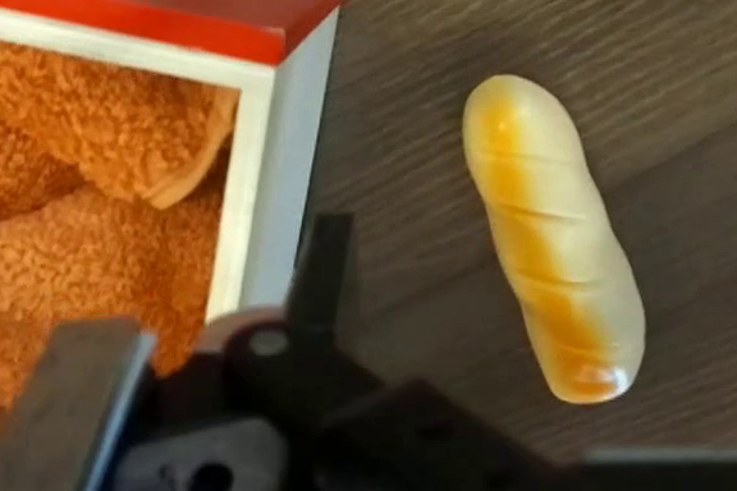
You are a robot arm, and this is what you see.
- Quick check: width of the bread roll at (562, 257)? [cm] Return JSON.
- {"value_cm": 3}
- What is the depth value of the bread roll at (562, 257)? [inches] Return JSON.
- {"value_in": 10}
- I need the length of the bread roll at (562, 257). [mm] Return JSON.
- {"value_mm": 98}
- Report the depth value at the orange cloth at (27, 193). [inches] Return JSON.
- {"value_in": 8}
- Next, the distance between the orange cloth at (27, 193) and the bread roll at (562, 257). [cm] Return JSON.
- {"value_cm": 13}
